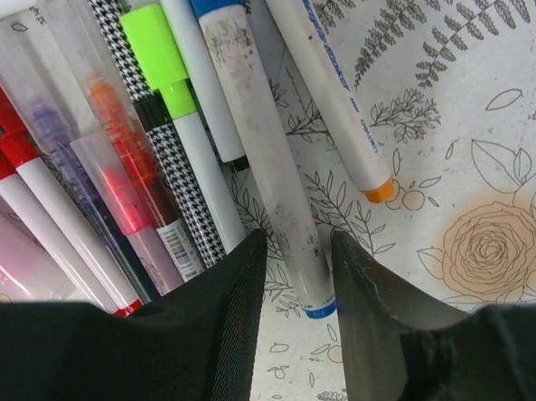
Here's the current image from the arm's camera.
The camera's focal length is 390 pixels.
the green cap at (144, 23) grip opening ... 1.3 cm
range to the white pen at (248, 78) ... 12.2 cm
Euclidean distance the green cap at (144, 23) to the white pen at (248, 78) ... 3.7 cm
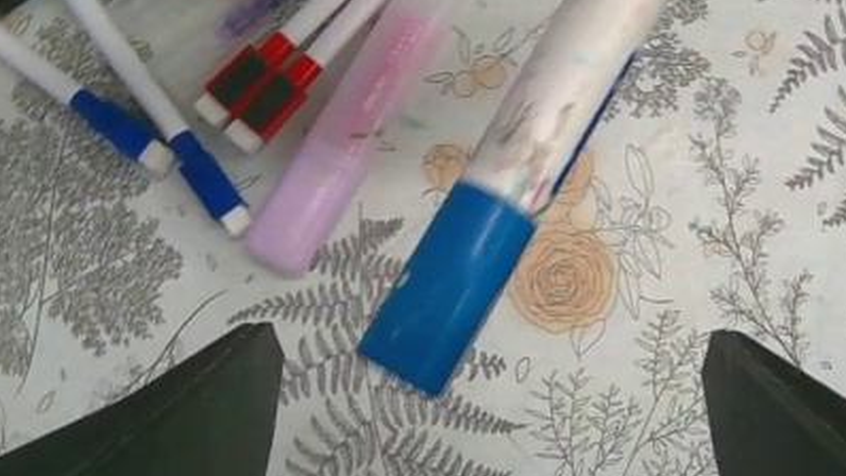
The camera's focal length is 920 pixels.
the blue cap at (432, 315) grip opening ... 1.4 cm
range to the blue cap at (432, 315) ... 13.2 cm
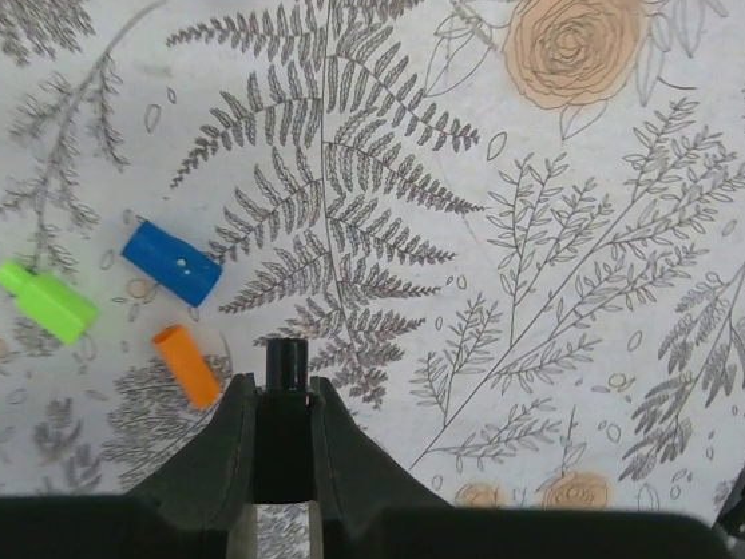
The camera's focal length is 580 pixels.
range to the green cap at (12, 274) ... 19.4 cm
